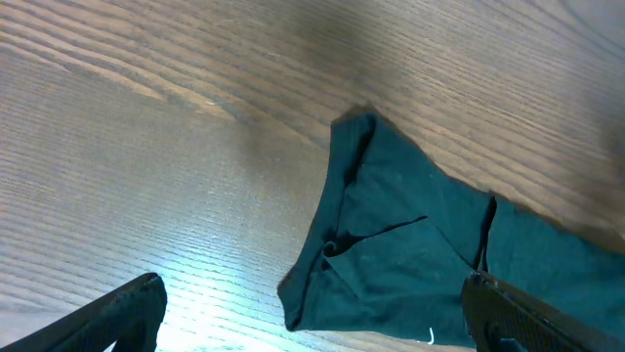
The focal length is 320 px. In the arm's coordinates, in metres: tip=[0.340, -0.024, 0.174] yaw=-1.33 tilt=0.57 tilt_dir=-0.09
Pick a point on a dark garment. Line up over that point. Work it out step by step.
Dark garment: pixel (404, 225)
Spot straight below the gripper: (269, 231)
Error right in the picture ~ 0.125 m
Error up in the picture ~ 0.005 m
Picture right, in the arm's axes = (cos(yaw), sin(yaw)) = (cos(-1.33), sin(-1.33)) = (0.238, -0.971)
Picture up, in the arm's axes = (-sin(yaw), cos(yaw)) = (0.971, 0.238)
Move = error right * picture right + error up * picture up = 0.125 * (0.238, -0.971) + 0.005 * (0.971, 0.238) = (0.035, -0.120) m
Target = tip + move = (0.340, -0.024) + (0.035, -0.120) = (0.375, -0.144) m
Distance to move = sqrt(0.035**2 + (-0.120)**2) = 0.125 m
Already lined up (within 0.02 m)? 0.125 >= 0.02, so no
